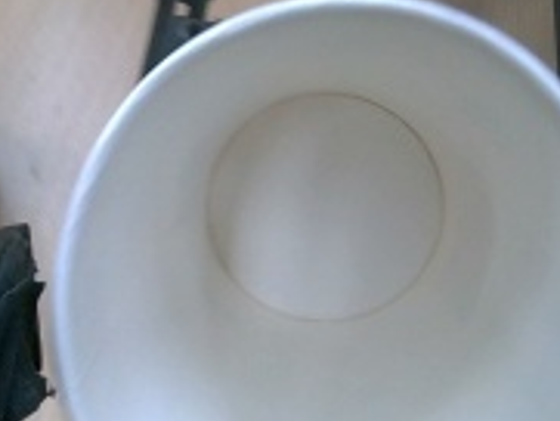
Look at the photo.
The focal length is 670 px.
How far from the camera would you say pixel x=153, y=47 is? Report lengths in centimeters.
12.5
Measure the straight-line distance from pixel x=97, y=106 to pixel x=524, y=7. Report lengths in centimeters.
18.9
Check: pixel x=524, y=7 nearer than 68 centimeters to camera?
Yes
